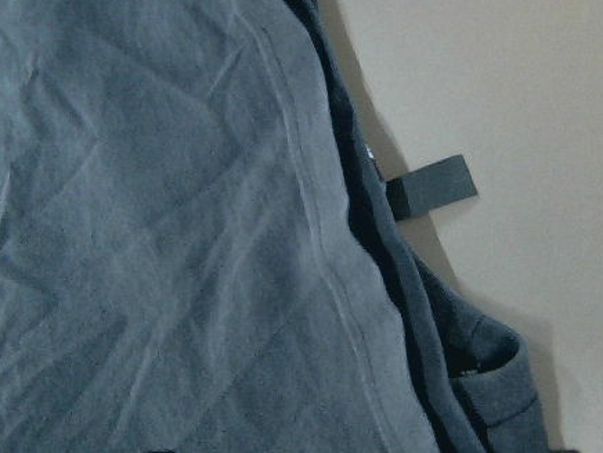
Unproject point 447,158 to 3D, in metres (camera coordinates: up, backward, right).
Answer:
(0.024, -0.224, 0.051)

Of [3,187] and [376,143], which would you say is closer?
[376,143]

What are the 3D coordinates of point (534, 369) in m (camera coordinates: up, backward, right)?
(-0.045, -0.200, 0.073)

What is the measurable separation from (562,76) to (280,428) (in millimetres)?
157

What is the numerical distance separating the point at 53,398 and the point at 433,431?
0.158 meters

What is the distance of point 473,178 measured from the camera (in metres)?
0.219

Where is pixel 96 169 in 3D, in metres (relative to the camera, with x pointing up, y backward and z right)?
(0.025, -0.284, -0.091)

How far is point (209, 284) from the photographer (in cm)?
25.4

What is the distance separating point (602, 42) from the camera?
0.686 feet

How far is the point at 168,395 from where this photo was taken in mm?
250

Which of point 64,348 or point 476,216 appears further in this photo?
point 64,348

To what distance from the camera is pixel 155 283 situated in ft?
0.859

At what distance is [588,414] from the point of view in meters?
0.190

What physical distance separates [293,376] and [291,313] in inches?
0.90

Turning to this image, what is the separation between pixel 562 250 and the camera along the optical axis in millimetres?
202

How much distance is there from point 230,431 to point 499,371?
102 millimetres

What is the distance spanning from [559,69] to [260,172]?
0.377ft

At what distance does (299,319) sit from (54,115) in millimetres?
155

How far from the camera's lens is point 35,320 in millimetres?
280

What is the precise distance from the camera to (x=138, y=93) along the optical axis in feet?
0.928

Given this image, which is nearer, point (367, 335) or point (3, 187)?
point (367, 335)
